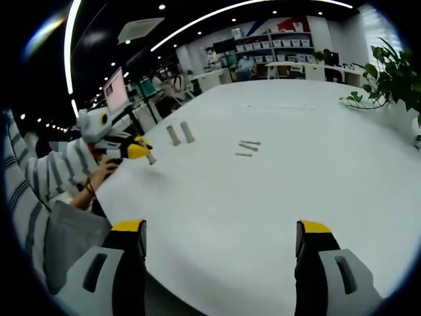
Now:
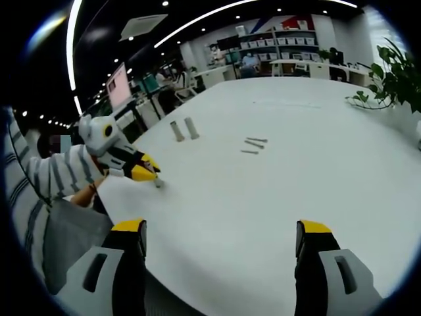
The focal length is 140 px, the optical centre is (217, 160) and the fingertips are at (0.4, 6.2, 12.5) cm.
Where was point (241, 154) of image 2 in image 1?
[236, 157]
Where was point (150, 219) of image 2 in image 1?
[150, 219]
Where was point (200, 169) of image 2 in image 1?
[196, 172]
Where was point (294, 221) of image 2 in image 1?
[293, 222]
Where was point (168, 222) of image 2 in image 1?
[166, 223]
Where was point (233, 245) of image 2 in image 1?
[230, 245]
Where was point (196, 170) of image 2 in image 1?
[192, 173]
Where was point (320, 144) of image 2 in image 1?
[314, 145]
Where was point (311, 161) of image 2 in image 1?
[305, 162]
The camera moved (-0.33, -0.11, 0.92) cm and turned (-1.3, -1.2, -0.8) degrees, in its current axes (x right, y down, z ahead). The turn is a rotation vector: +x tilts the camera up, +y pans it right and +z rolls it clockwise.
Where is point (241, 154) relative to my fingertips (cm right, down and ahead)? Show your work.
In image 1: (236, 157)
Lens distortion: small
Corrected for the turn = (236, 157) rotated by (1.3, 1.2, 0.8) degrees = (239, 154)
Parallax in x = 239 - 241 = -2 px, too small to triangulate
Depth ~ 29.2 cm
Right of the camera = (x - centre x) * depth / focal length = (241 - 217) * 29.2 / 140 = 5.0 cm
Down from the camera = (y - centre y) * depth / focal length = (154 - 160) * 29.2 / 140 = -1.3 cm
From the fingertips = (right, down, depth) - fingertips = (5.0, -1.3, 29.2) - (0.4, 6.2, 12.5) = (4.6, -7.5, 16.7) cm
Would the fingertips close on that exact spot? no
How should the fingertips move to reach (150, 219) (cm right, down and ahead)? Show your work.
In image 1: (150, 219)
Lens distortion: too large to triangulate
Depth ~ 22.6 cm
Right of the camera ~ -12.5 cm
Down from the camera ~ 11.1 cm
From the fingertips = (right, down, depth) - fingertips = (-12.5, 11.1, 22.6) - (0.4, 6.2, 12.5) = (-12.9, 4.9, 10.1) cm
Would the fingertips close on that exact spot? no
